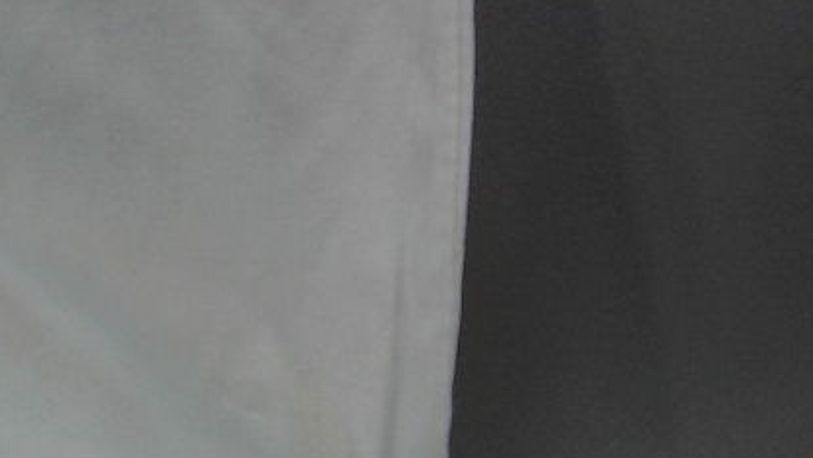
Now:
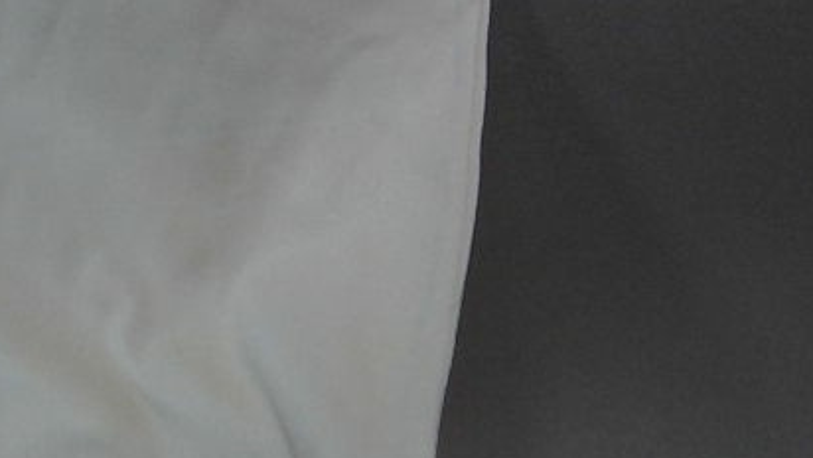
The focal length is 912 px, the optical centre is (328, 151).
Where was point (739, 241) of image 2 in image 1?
[777, 116]
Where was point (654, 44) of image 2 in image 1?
out of view
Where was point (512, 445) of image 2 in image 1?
[464, 363]
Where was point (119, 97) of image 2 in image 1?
out of view
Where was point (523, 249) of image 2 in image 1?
[500, 111]
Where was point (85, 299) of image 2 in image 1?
out of view
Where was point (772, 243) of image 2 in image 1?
out of view
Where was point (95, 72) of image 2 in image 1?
out of view
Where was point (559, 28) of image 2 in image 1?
out of view
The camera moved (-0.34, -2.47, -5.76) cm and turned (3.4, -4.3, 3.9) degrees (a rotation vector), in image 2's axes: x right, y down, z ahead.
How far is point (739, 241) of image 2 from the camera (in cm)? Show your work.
Same point in image 1: (777, 116)
Lens distortion: small
With the camera's turn undone = (777, 116) rotated by (-3.4, 4.3, -3.9) degrees = (863, 136)
Parallax in x = 863 - 739 = 124 px
Pixels from centre = 863 - 328 = 535 px
Depth = (focal length · move right - pixels from centre · move ahead) / parallax = (912 · (-0.34) - 535 · (-5.76)) / 124 = (-310.08 - (-3081.6)) / 124 = 2771.52 / 124 = 22.4 cm
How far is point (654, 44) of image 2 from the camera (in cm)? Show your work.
Same point in image 1: out of view, so can't triangulate
Depth ≈ 22.1 cm
